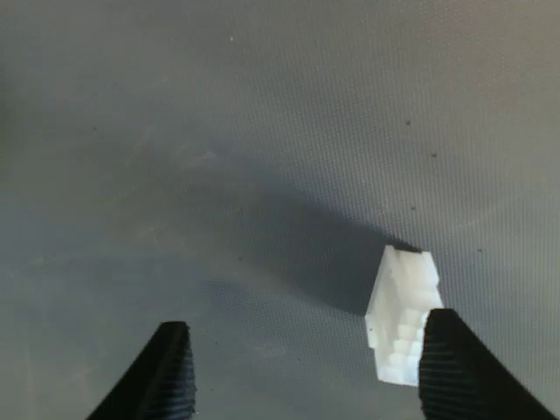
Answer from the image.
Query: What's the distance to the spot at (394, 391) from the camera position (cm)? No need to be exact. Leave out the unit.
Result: 16
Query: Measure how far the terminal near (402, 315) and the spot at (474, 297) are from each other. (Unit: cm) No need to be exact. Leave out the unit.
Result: 3
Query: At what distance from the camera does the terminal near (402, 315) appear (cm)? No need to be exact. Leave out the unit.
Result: 12
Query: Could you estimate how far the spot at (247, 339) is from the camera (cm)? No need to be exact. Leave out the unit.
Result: 16
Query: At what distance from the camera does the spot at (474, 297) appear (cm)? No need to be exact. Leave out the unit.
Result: 14
